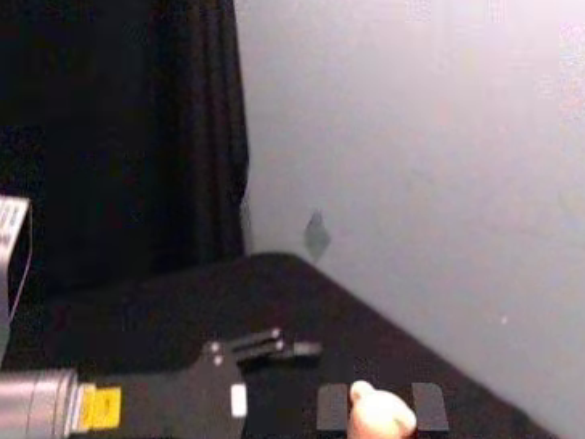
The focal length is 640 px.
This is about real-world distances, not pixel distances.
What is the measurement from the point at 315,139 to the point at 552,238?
371 millimetres

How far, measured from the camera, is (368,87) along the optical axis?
0.680m

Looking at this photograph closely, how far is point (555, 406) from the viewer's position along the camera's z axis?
531 millimetres

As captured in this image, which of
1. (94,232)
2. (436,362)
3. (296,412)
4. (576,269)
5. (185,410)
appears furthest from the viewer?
(94,232)

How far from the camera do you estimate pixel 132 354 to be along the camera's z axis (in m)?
0.679

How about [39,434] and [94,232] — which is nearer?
[39,434]

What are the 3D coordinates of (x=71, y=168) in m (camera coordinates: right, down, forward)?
(-0.312, -0.074, 0.928)

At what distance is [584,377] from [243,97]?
64.2 centimetres

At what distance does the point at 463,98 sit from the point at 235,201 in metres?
0.538

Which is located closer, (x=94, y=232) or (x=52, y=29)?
(x=52, y=29)

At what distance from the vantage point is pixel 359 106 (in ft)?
2.306

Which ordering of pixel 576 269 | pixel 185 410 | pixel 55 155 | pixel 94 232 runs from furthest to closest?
pixel 94 232, pixel 55 155, pixel 576 269, pixel 185 410

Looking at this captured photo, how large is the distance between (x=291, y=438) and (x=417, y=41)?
14.99 inches

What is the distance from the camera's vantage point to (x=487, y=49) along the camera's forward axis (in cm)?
51.9

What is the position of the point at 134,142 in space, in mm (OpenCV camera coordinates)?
(-233, -115, 960)

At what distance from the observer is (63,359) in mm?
673

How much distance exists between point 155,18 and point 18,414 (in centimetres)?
69.5

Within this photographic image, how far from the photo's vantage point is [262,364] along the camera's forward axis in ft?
1.373

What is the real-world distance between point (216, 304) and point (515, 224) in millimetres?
386

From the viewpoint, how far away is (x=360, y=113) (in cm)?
70.2

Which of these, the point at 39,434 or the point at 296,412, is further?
the point at 296,412

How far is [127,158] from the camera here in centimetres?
96.3

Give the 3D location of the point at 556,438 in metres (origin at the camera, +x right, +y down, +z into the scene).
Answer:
(0.230, 0.190, 0.534)
